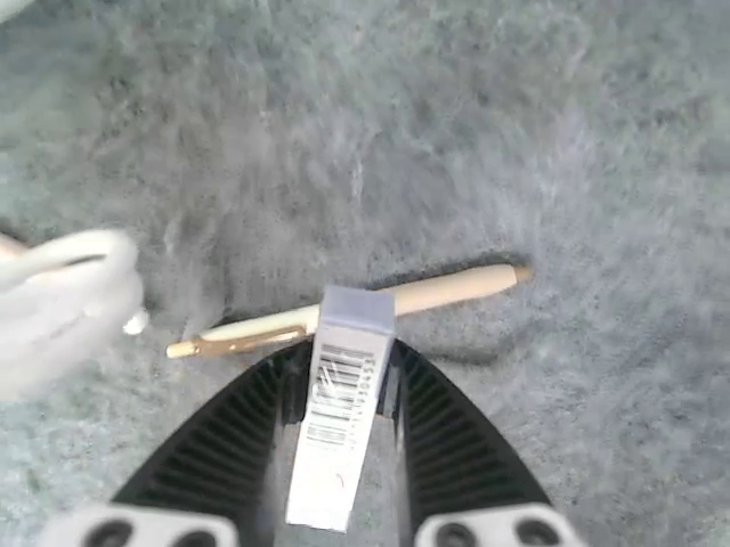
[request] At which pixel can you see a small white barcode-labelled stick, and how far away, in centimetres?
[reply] column 333, row 416, 12.5 centimeters
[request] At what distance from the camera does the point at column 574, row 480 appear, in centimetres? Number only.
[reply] 23.7
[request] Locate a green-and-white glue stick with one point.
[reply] no green-and-white glue stick visible
